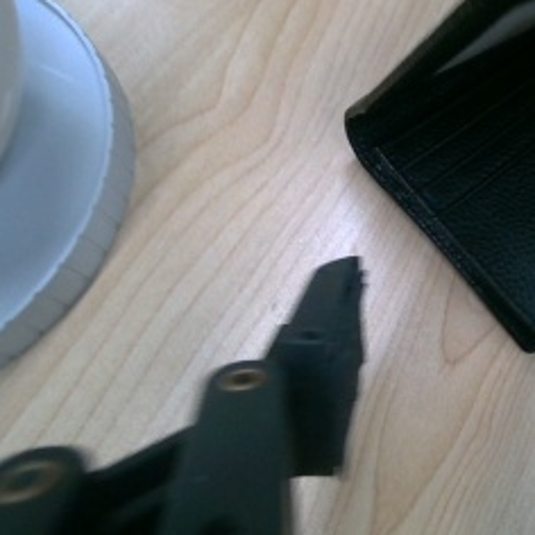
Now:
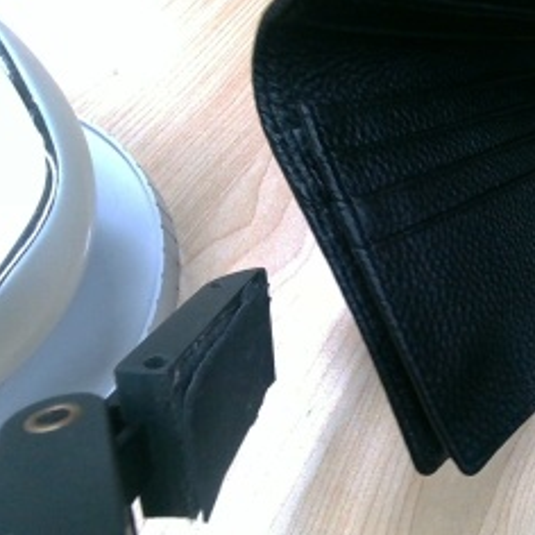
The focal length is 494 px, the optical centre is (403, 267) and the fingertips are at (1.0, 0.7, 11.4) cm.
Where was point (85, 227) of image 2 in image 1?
[4, 85]
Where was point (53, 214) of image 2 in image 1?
out of view
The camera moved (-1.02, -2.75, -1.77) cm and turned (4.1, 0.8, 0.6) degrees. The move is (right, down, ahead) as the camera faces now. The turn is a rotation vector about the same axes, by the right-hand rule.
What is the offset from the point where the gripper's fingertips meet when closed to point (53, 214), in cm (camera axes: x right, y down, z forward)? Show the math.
Match in image 1: out of view, so can't triangulate
Depth ≈ 12.3 cm
Right of the camera = (x - centre x) · depth / focal length = (53 - 403) · 12.3 / 494 = -8.7 cm
Down from the camera = (y - centre y) · depth / focal length = (214 - 267) · 12.3 / 494 = -1.3 cm
Offset = (right, down, depth) - fingertips = (-8.7, -1.3, 12.3) - (1.0, 0.7, 11.4) = (-9.7, -2.0, 0.9) cm
Between the fingers? no
